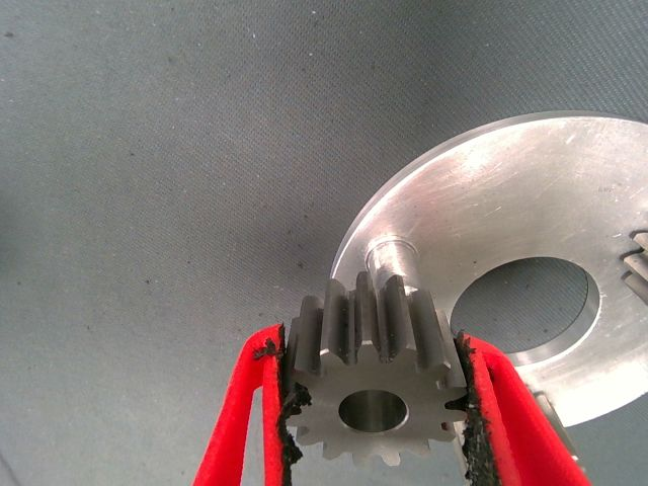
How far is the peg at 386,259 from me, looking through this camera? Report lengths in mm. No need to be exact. 118 mm.
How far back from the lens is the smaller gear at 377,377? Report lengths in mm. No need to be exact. 79 mm.
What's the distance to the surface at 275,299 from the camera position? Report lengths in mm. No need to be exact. 151 mm.
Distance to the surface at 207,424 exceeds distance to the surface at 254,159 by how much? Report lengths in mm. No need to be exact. 69 mm.
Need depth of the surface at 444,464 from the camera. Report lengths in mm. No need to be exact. 201 mm.
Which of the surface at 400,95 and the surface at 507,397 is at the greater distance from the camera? The surface at 400,95.
